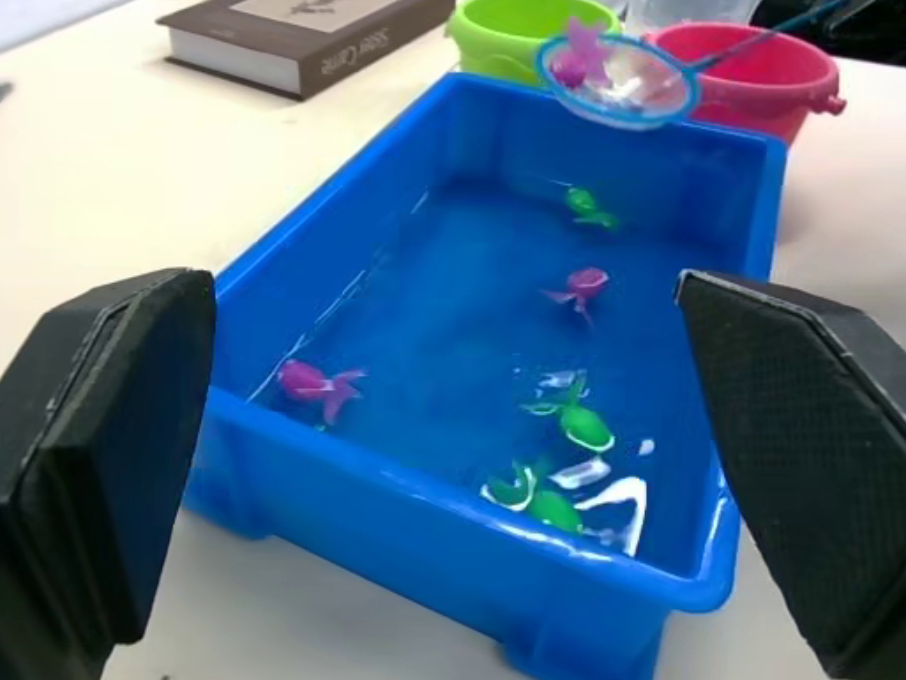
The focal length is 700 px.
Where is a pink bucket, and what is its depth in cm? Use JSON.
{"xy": [765, 89], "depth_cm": 35.9}
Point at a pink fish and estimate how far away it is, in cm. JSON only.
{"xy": [299, 378], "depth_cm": 29.5}
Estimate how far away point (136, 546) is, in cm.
6.8
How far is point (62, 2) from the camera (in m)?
0.697
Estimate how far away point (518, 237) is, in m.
0.390
